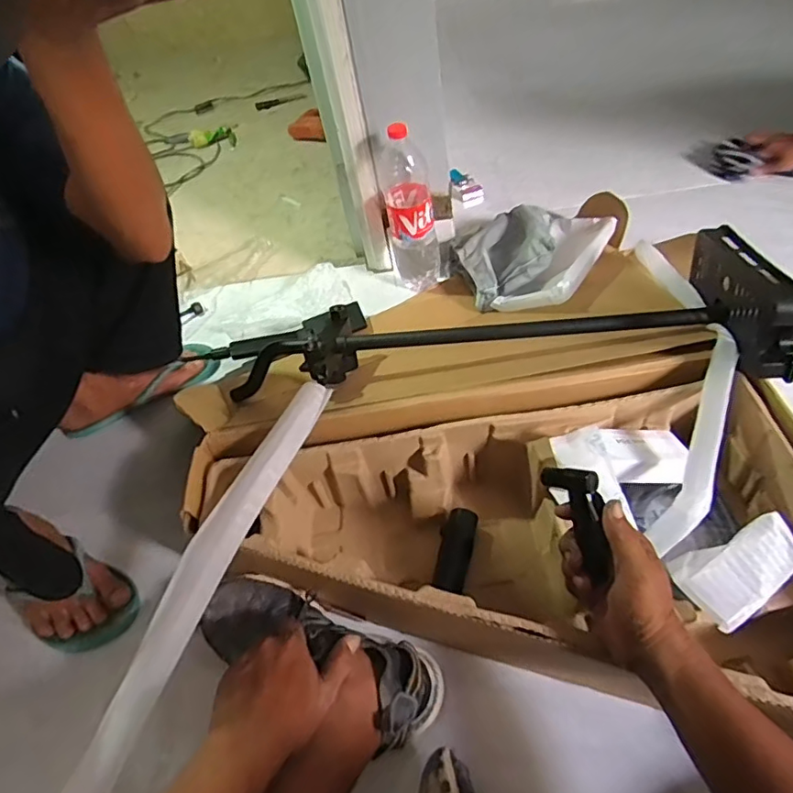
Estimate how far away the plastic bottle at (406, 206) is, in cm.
101.6
